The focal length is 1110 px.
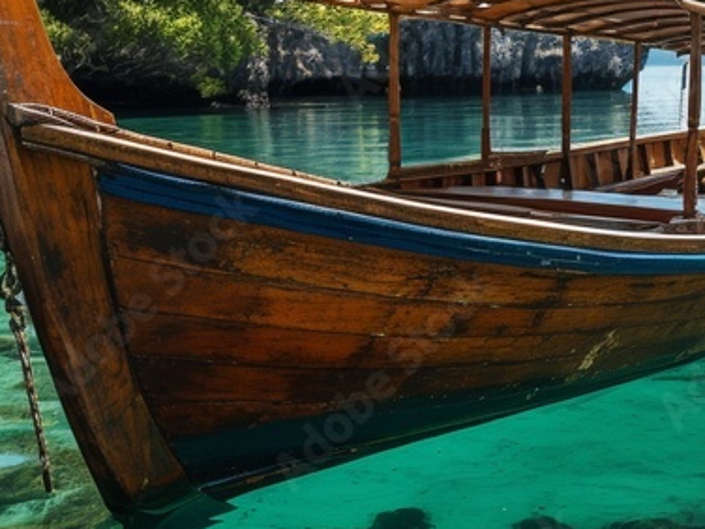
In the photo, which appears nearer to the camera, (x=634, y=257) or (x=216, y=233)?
(x=216, y=233)

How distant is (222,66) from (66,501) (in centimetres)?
3124

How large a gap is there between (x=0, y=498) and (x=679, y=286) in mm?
3966

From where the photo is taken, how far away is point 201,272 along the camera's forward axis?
495 cm

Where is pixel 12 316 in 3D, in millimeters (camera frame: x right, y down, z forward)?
(-1402, 220, 5035)

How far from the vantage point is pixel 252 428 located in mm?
5444

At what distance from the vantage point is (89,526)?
5.93 metres

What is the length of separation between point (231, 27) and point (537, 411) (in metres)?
29.5

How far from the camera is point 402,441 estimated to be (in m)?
6.01

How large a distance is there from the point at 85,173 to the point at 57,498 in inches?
90.1

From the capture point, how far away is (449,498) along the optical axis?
6.15 m

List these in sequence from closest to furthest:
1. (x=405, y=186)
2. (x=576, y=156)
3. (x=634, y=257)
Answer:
(x=634, y=257) < (x=405, y=186) < (x=576, y=156)

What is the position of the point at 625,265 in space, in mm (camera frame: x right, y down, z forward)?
(1516, 5, 6047)

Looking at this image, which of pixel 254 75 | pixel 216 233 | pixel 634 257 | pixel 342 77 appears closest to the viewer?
pixel 216 233

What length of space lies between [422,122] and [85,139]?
110 ft

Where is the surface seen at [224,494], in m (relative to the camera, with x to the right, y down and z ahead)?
(-0.61, 1.13, 5.64)

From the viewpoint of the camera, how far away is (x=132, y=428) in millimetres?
5212

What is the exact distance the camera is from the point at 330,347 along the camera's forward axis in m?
5.34

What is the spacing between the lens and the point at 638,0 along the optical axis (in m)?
7.39

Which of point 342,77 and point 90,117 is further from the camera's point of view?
point 342,77

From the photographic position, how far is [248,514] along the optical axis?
6.08m

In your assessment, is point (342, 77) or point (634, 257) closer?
point (634, 257)

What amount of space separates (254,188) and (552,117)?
37.0 m
